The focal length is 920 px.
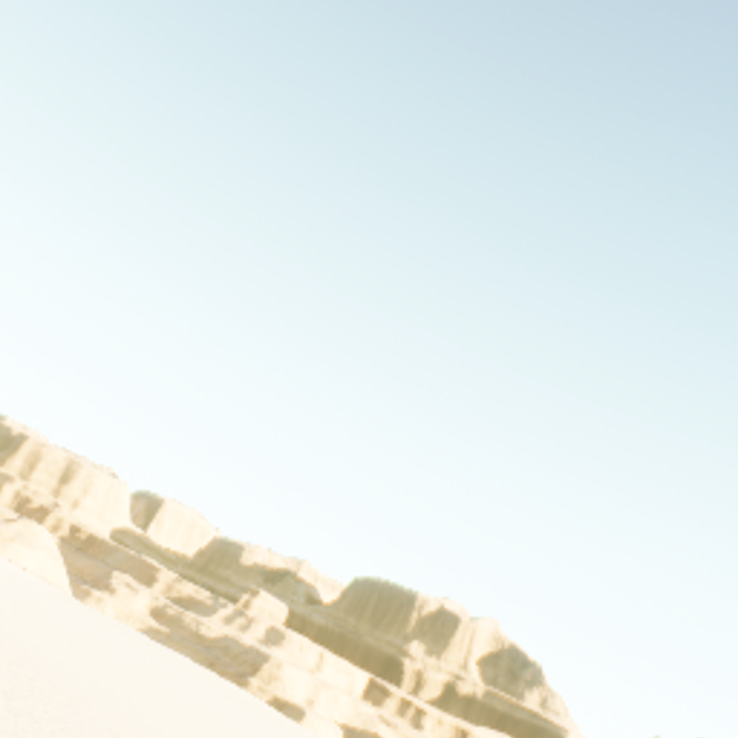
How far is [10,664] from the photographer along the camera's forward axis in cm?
2212

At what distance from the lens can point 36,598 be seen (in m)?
60.7

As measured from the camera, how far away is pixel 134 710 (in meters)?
28.0

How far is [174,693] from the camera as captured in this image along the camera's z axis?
4583cm
